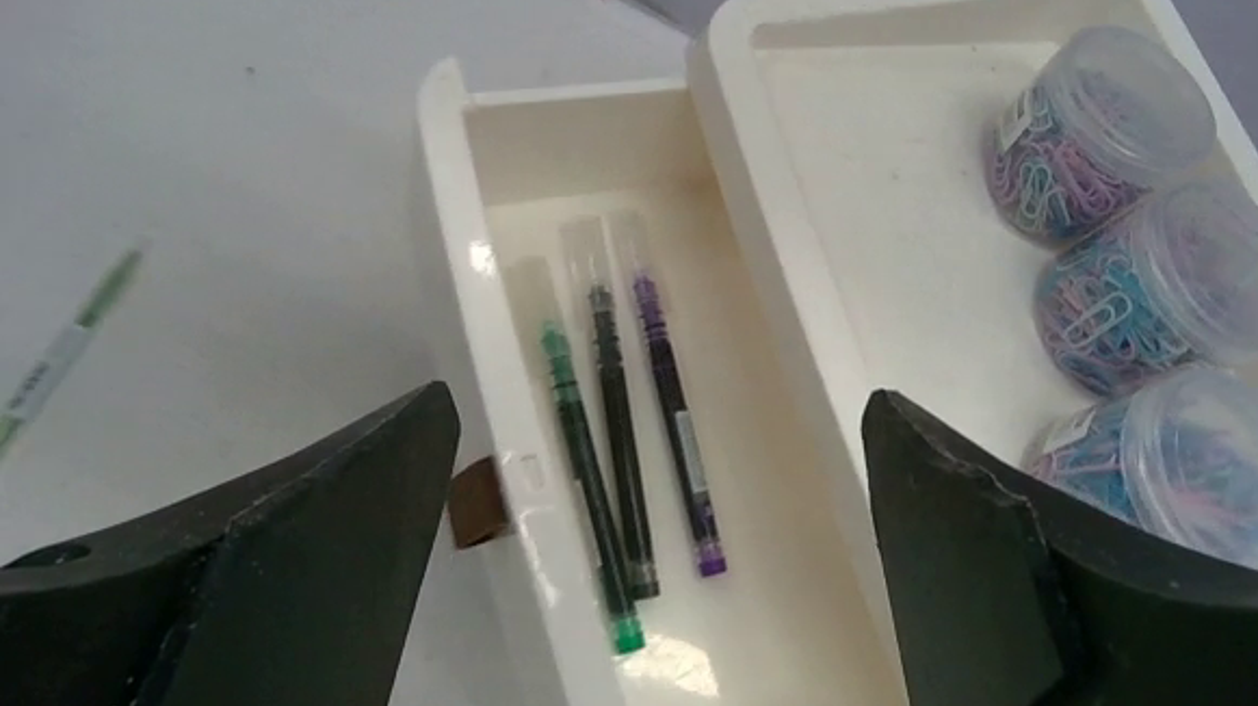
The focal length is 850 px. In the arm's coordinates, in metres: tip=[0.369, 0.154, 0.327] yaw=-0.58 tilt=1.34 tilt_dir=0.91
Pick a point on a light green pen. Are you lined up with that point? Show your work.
Light green pen: pixel (66, 349)
Spot straight below the gripper: (551, 508)
Offset right in the picture ≈ -0.196 m
Offset up in the picture ≈ 0.101 m
Picture right, in the arm's axes = (cos(yaw), sin(yaw)) = (cos(-0.58), sin(-0.58)) = (0.836, -0.548)
Picture up, in the arm's axes = (-sin(yaw), cos(yaw)) = (0.548, 0.836)
Move = offset right × picture right + offset up × picture up = -0.196 × (0.836, -0.548) + 0.101 × (0.548, 0.836) = (-0.109, 0.192) m
New position = tip + move = (0.369, 0.154) + (-0.109, 0.192) = (0.260, 0.346) m
Length of the move = √((-0.109)² + 0.192²) = 0.221 m
Lined up (within 0.02 m)? 0.221 ≥ 0.02, so no
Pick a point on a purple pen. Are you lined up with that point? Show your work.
Purple pen: pixel (629, 230)
Spot straight below the gripper: (551, 508)
Offset right in the picture ≈ 0.031 m
Offset up in the picture ≈ 0.123 m
Picture right, in the arm's axes = (cos(yaw), sin(yaw)) = (cos(-0.58), sin(-0.58)) = (0.836, -0.548)
Picture up, in the arm's axes = (-sin(yaw), cos(yaw)) = (0.548, 0.836)
Move = offset right × picture right + offset up × picture up = 0.031 × (0.836, -0.548) + 0.123 × (0.548, 0.836) = (0.093, 0.086) m
New position = tip + move = (0.369, 0.154) + (0.093, 0.086) = (0.462, 0.240) m
Length of the move = √(0.093² + 0.086²) = 0.127 m
Lined up (within 0.02 m)? 0.127 ≥ 0.02, so no
